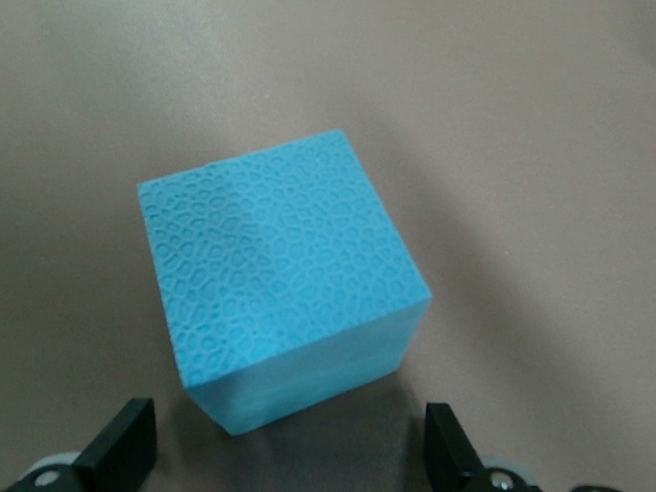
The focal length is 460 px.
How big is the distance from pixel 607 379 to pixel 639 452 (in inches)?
0.94

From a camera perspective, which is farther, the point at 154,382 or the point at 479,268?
the point at 479,268

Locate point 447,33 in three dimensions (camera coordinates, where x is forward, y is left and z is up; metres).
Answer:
(0.259, -0.068, 0.121)

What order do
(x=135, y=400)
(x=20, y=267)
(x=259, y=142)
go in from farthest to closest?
(x=259, y=142) > (x=20, y=267) > (x=135, y=400)

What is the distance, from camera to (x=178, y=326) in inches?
4.07

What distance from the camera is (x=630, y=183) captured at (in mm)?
209

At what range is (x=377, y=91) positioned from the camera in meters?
0.233

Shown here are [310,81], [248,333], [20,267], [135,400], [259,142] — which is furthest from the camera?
[310,81]

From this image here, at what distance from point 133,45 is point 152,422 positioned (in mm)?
198

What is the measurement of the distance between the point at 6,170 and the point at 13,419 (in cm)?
11.1

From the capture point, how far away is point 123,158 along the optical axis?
0.206m

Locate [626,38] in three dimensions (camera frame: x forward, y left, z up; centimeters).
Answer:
(26.3, -17.2, 12.0)

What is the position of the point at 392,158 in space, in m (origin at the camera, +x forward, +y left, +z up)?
(0.211, -0.029, 0.040)

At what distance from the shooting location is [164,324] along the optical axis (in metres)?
0.168

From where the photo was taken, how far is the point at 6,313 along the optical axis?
0.168 m

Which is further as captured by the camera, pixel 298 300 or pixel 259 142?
pixel 259 142

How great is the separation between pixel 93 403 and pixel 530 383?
0.496ft

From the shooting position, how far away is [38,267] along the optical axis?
7.00 inches

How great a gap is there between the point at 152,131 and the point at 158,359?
0.364 ft

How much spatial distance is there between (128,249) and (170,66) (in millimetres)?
110

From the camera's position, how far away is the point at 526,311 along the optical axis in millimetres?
176

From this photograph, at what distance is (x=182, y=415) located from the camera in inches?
6.00

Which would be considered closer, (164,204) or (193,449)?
(164,204)
